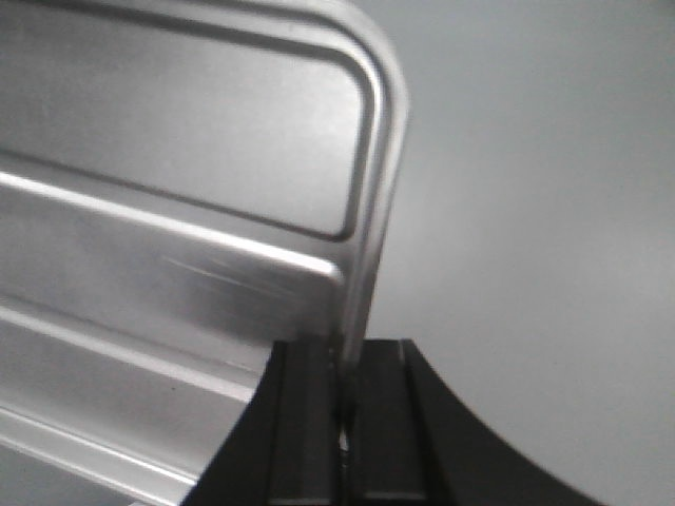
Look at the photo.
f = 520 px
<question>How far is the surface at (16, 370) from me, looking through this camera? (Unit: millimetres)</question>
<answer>156mm.</answer>
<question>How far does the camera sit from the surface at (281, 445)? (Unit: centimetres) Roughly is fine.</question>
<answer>8cm.</answer>
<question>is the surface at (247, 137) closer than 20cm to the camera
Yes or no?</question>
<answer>Yes.</answer>
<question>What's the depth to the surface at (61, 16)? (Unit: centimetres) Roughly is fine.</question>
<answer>13cm.</answer>
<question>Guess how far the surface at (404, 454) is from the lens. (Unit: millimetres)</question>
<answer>81mm.</answer>
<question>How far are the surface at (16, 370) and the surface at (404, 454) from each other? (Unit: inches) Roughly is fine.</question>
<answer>5in.</answer>
